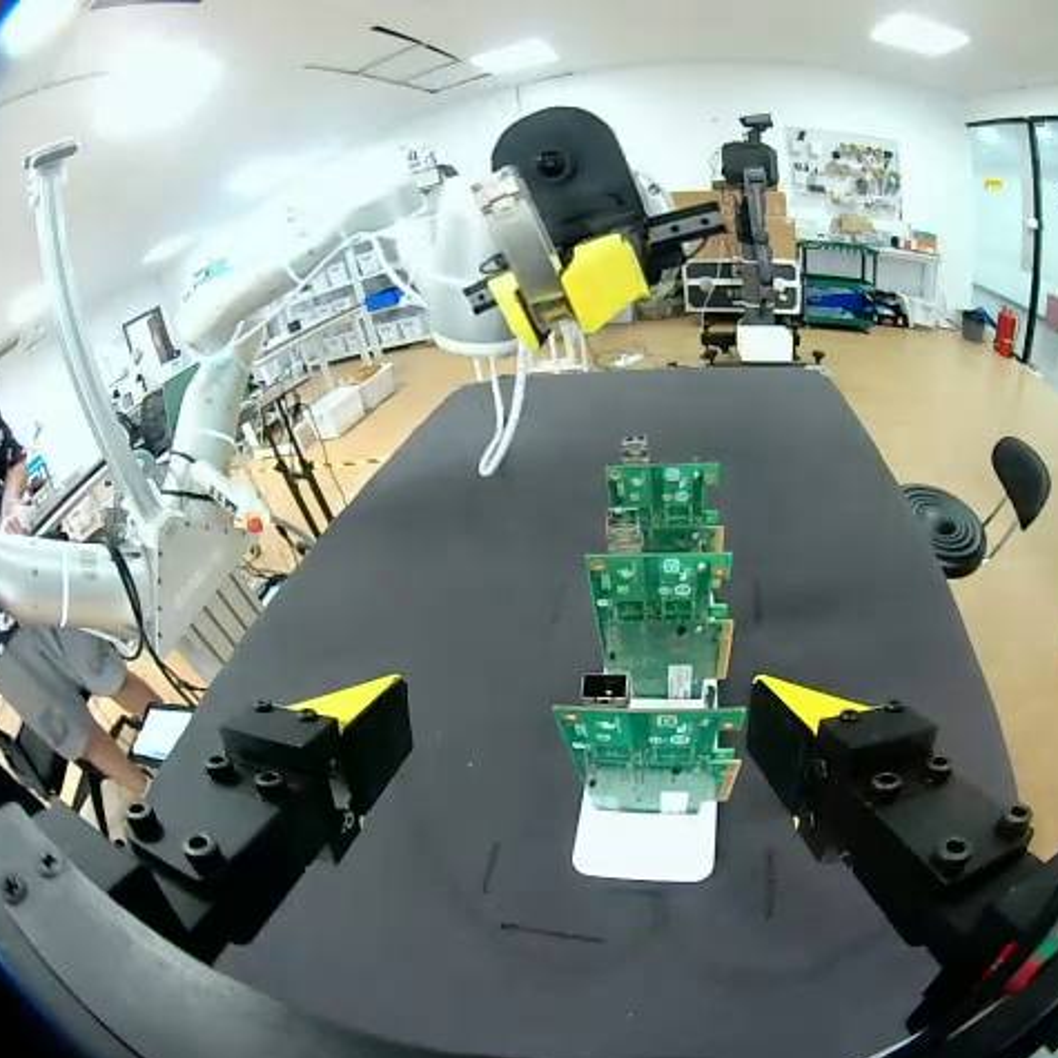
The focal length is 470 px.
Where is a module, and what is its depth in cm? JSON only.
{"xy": [667, 633], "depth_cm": 23.7}
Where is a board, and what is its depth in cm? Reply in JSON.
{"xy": [642, 758], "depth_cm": 17.0}
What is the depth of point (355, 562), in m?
0.471
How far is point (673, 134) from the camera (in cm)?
274.3
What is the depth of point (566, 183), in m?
0.190
